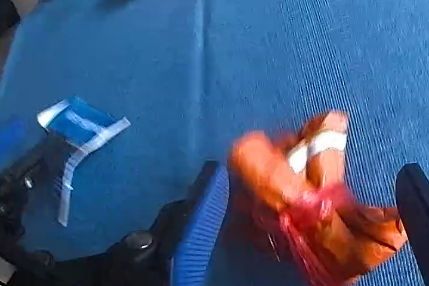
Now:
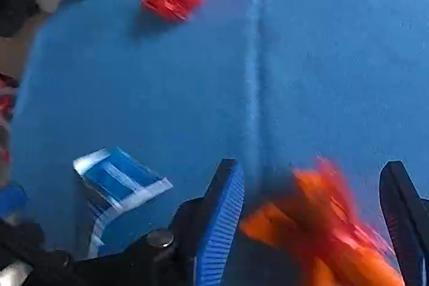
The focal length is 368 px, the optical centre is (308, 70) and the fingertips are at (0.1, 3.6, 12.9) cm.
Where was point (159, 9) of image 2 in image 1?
out of view
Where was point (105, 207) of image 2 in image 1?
[72, 151]
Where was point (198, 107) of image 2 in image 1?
[154, 56]
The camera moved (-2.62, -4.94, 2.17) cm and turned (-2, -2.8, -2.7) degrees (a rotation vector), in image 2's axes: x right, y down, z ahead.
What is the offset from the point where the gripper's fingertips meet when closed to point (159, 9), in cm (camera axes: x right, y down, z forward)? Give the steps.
Same point in image 1: out of view, so can't triangulate
Depth ≈ 27.1 cm
Right of the camera ≈ -11.8 cm
Down from the camera ≈ -4.8 cm
From the fingertips = (right, down, depth) - fingertips = (-11.8, -4.8, 27.1) - (0.1, 3.6, 12.9) = (-11.9, -8.4, 14.2) cm
Between the fingers? no
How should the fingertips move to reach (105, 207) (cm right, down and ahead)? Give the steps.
Same point in image 1: (72, 151)
Lens distortion: too large to triangulate
Depth ≈ 19.9 cm
Right of the camera ≈ -13.1 cm
Down from the camera ≈ 8.8 cm
From the fingertips = (right, down, depth) - fingertips = (-13.1, 8.8, 19.9) - (0.1, 3.6, 12.9) = (-13.2, 5.2, 7.0) cm
Between the fingers? no
